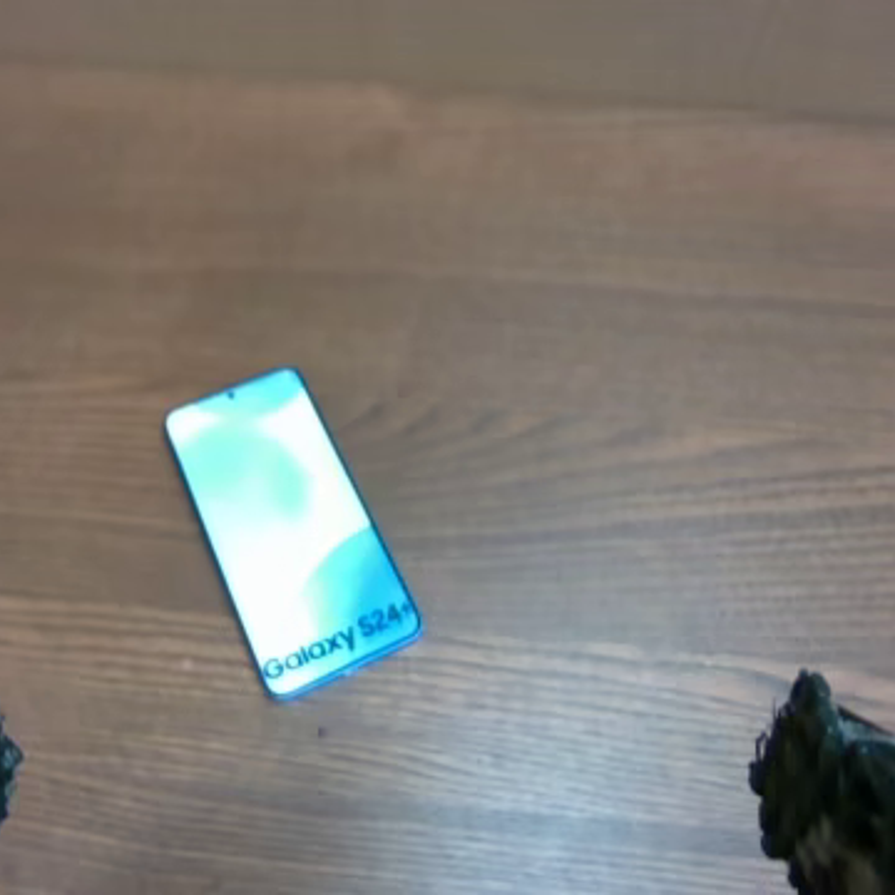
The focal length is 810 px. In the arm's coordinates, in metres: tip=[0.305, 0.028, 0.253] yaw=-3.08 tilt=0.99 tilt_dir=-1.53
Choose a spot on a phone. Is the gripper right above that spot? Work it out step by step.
Phone: at (329, 617)
Spot straight below the gripper: (380, 864)
Offset right in the picture: about -0.024 m
Offset up in the picture: about 0.099 m
Picture right, in the arm's axes = (cos(yaw), sin(yaw)) = (cos(-3.08), sin(-3.08)) = (-0.998, -0.062)
Picture up, in the arm's axes = (-sin(yaw), cos(yaw)) = (0.062, -0.998)
Move = offset right * picture right + offset up * picture up = -0.024 * (-0.998, -0.062) + 0.099 * (0.062, -0.998) = (0.030, -0.097) m
New position = tip + move = (0.305, 0.028) + (0.030, -0.097) = (0.335, -0.069) m
Length of the move = sqrt(0.030^2 + (-0.097)^2) = 0.102 m
Lined up (within 0.02 m)? 0.102 >= 0.02, so no
